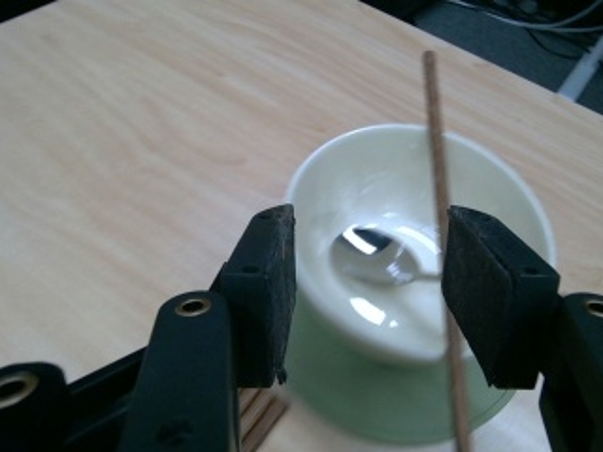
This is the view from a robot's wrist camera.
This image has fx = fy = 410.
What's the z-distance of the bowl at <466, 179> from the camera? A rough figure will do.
~21 centimetres
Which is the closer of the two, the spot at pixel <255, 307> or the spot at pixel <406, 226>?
The spot at pixel <255, 307>
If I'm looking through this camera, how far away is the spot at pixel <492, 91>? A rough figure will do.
~34 centimetres
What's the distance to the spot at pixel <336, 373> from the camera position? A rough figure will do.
~20 centimetres
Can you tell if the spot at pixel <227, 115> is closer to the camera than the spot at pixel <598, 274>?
No
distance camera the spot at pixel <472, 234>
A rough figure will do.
~9 centimetres
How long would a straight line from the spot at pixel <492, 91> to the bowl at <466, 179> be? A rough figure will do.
~18 centimetres
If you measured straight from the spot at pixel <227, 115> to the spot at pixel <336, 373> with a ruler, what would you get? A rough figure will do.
~20 centimetres
